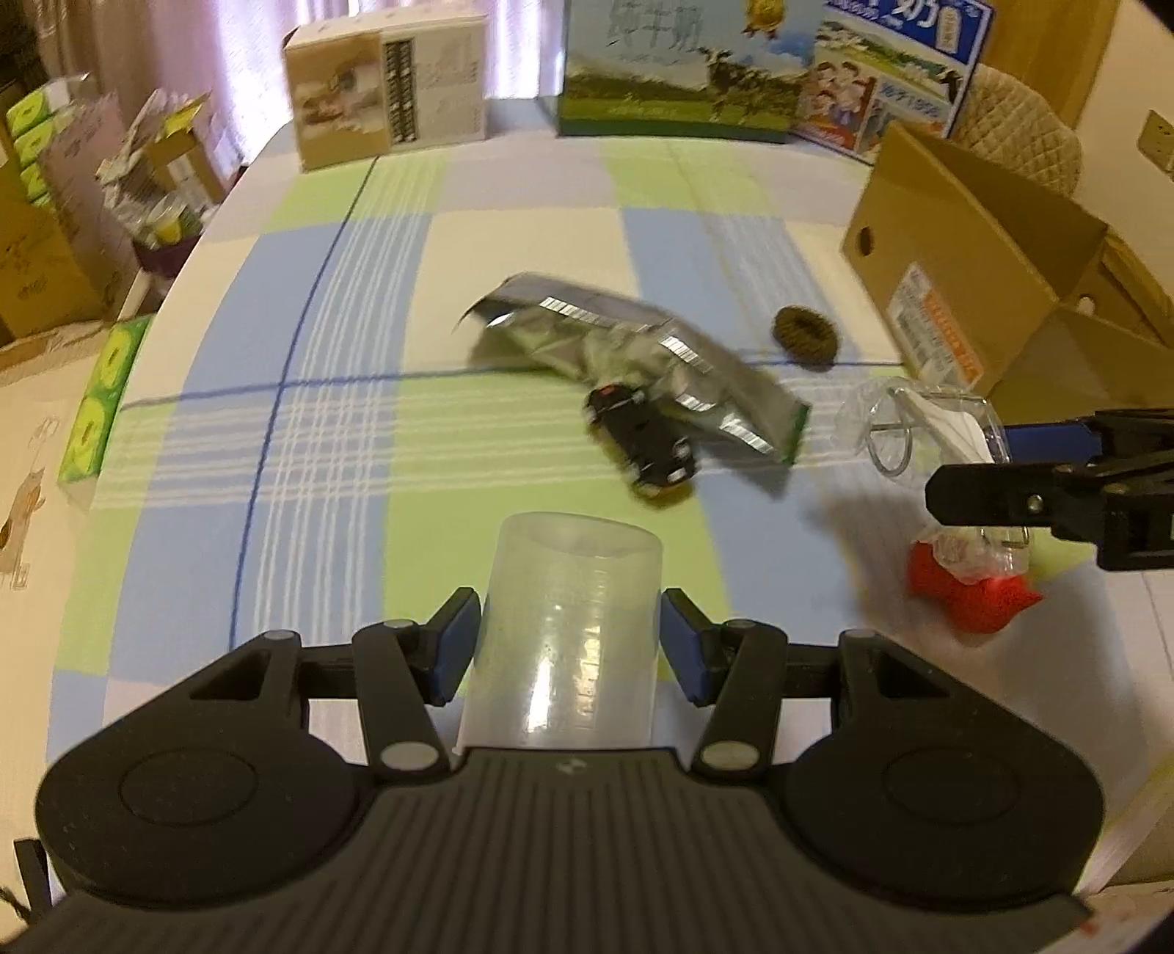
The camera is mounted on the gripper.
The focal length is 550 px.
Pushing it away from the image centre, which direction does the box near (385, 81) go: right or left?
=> Left
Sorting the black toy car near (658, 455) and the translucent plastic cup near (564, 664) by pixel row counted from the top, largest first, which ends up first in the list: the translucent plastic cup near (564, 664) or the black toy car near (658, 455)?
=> The translucent plastic cup
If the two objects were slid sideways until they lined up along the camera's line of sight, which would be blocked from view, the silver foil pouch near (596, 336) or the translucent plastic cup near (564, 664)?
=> The silver foil pouch
